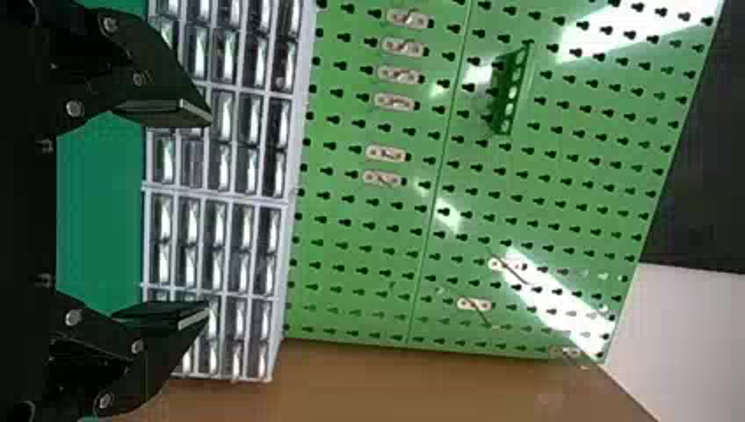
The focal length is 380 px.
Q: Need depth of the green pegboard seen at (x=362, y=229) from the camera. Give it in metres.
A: It's about 0.799 metres away.
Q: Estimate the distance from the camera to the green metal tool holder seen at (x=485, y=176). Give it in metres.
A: I'd estimate 0.788 metres.
